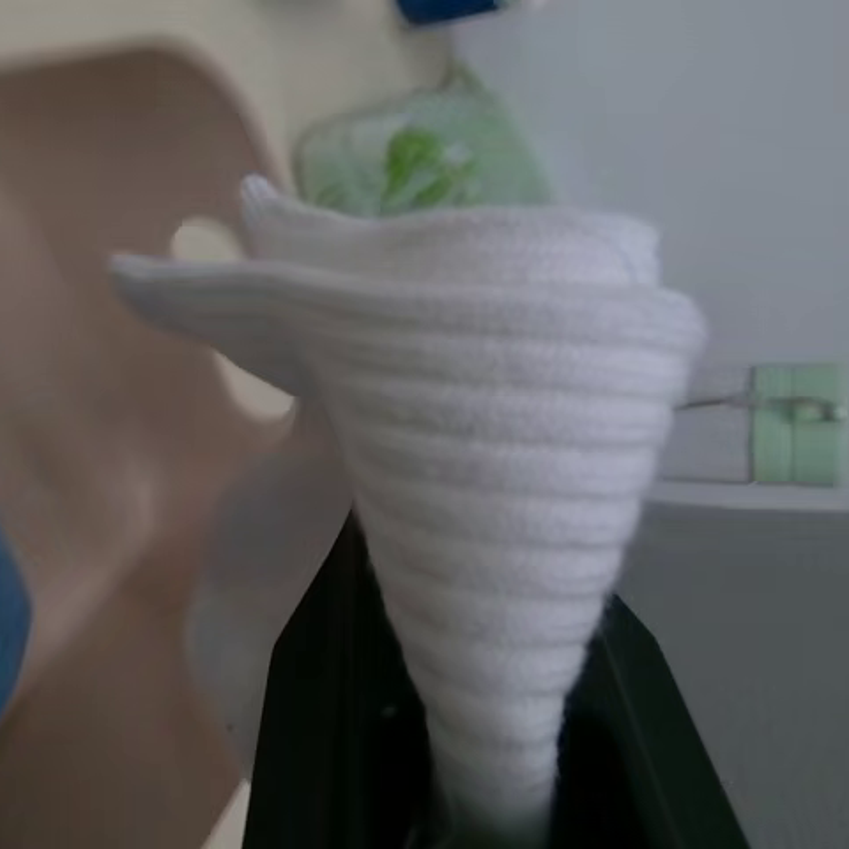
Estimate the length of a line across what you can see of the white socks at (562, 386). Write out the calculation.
Physical span ≈ 3.5 cm
Edges: (359, 519), (691, 302)
Span in the image = √((691 − 359)² + (519 − 302)²) = 397 px
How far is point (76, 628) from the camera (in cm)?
23.0
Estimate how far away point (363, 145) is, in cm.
34.8
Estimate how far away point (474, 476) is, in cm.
5.5
